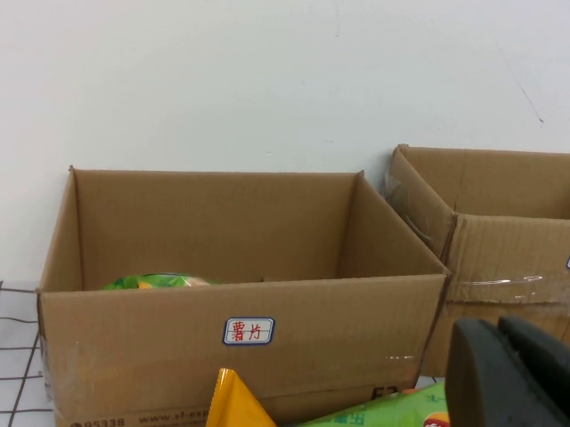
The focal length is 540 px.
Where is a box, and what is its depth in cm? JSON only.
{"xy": [113, 364], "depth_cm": 39.1}
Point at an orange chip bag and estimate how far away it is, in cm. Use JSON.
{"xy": [234, 408], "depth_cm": 36.1}
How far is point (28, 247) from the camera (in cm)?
59.1
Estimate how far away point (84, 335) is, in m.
0.372
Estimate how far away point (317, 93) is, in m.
0.573
